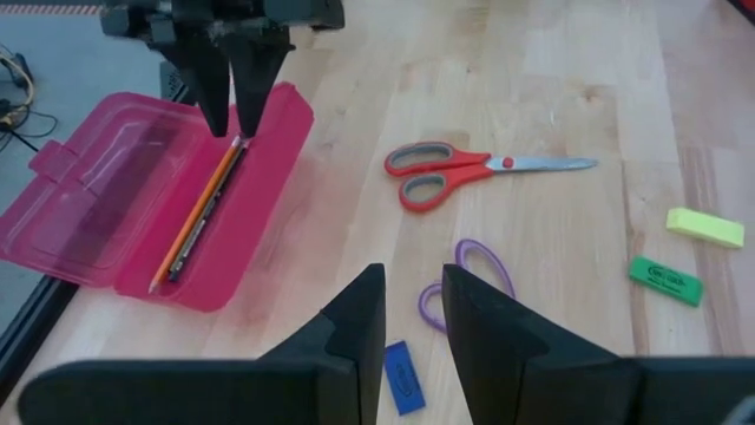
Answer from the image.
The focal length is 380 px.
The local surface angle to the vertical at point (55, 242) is 68 degrees.
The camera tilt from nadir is 32 degrees.
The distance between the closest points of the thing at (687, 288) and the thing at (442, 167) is 3.7 in.
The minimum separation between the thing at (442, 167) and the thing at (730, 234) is 2.8 in.
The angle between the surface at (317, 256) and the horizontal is 0 degrees.
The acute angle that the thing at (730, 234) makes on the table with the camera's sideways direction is 27 degrees.
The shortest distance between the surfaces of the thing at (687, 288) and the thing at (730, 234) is 1.4 in.
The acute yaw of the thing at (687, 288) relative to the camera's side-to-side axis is 32 degrees.
